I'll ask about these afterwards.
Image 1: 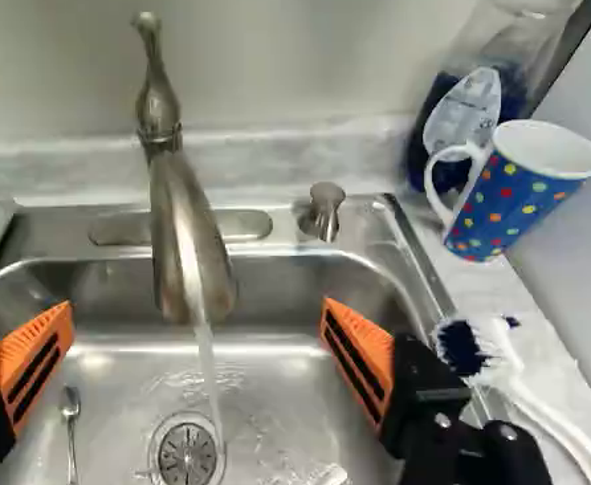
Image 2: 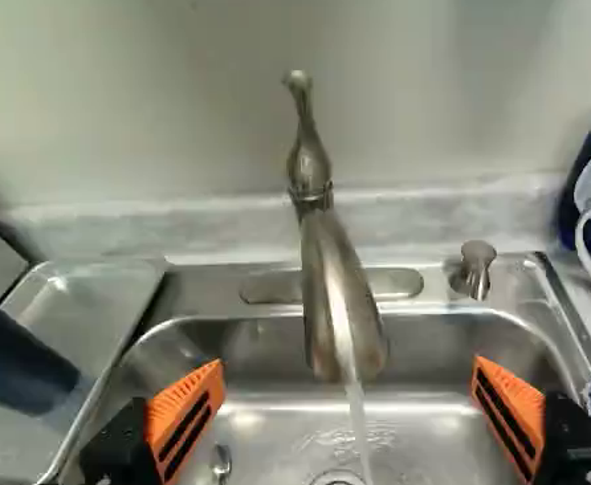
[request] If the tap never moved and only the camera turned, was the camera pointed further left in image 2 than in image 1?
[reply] yes
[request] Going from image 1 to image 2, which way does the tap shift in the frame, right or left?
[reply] right
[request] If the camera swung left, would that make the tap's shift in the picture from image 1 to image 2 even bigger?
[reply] yes
